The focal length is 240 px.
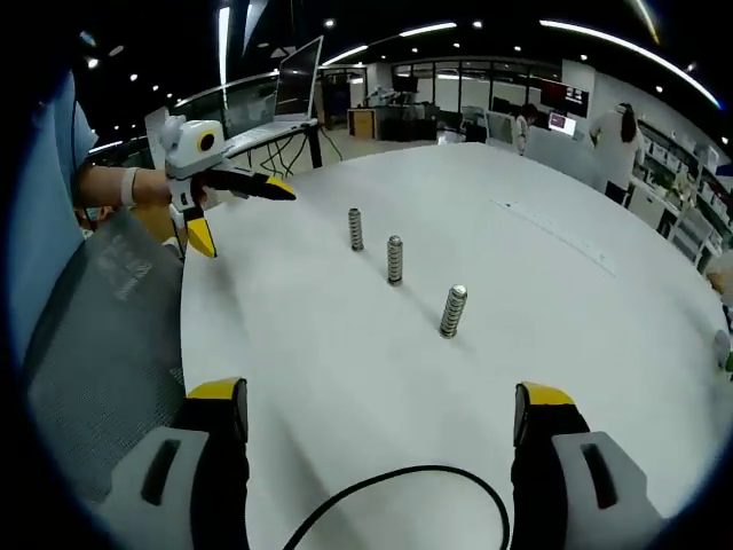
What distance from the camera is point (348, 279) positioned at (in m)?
0.283

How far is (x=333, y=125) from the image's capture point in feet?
16.107

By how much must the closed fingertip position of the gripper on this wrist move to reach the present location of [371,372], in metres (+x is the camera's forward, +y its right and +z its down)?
(0.069, -0.008, 0.016)

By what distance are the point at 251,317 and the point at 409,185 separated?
0.419 meters

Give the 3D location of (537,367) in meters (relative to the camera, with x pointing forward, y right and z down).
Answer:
(0.181, 0.151, 0.082)

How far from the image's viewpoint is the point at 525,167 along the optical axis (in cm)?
67.1

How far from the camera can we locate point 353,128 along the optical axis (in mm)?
4496

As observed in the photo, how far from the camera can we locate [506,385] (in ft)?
0.570

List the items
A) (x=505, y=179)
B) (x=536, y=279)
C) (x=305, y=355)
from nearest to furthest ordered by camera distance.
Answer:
(x=305, y=355) < (x=536, y=279) < (x=505, y=179)

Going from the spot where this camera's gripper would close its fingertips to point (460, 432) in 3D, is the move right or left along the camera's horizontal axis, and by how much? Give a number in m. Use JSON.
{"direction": "right", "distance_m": 0.060}

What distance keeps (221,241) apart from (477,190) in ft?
1.743

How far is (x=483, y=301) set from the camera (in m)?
0.246

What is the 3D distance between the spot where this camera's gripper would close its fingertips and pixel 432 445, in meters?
0.072

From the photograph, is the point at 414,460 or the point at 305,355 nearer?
the point at 414,460

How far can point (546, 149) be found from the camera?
0.787 m

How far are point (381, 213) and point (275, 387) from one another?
0.316 m

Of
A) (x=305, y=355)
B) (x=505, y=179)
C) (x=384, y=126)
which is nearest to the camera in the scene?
(x=305, y=355)

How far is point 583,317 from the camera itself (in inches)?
8.40

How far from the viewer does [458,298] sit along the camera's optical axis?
7.35 inches

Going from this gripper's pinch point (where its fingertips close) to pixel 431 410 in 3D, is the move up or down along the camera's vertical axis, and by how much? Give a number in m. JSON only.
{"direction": "down", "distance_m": 0.040}

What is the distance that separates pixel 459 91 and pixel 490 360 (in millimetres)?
6057

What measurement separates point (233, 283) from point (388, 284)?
0.208 metres

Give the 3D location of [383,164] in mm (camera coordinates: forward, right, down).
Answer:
(631, 18, -327)

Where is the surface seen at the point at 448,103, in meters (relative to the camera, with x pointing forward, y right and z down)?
(4.323, 1.644, -4.058)

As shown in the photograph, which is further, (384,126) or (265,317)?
(384,126)

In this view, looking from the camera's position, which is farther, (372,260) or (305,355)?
(372,260)

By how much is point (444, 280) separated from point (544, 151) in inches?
41.34
